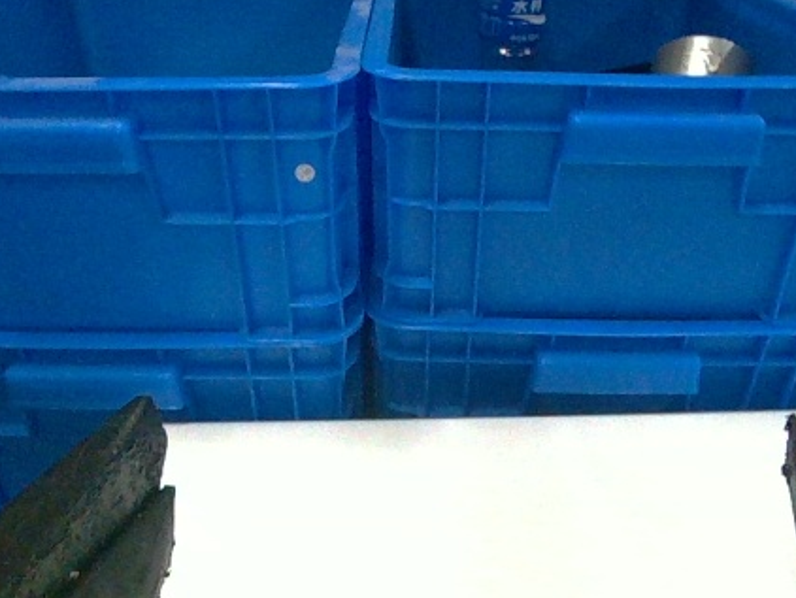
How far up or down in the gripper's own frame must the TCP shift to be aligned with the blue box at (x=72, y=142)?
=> down: 7.2 centimeters
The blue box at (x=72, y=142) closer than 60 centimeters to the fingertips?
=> yes
